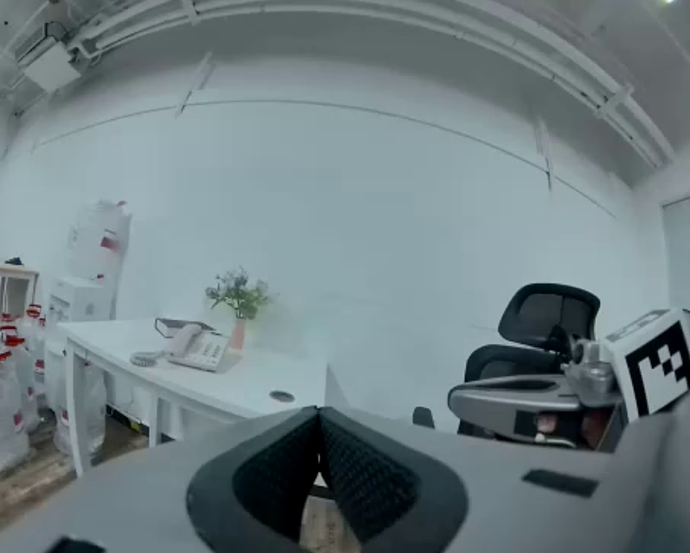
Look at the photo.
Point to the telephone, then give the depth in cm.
<194, 345>, 58.8 centimeters
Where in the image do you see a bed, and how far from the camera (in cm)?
I can't spot any bed.
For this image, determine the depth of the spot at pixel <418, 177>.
The spot at pixel <418, 177> sits about 110.5 centimeters away.
